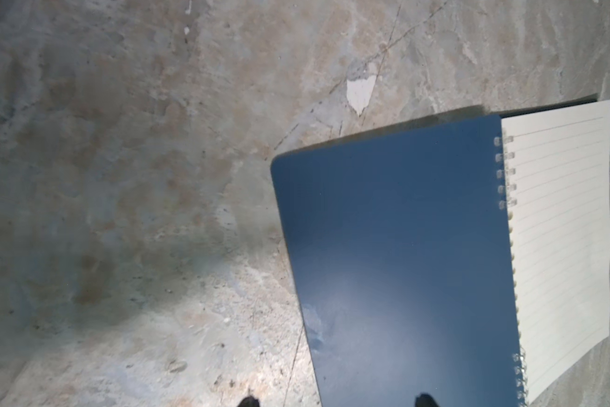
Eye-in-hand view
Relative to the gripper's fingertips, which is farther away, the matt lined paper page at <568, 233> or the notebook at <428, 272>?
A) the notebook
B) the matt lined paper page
B)

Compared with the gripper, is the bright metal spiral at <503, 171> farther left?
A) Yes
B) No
B)

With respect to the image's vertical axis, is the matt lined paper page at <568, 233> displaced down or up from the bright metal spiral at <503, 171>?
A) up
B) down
B)

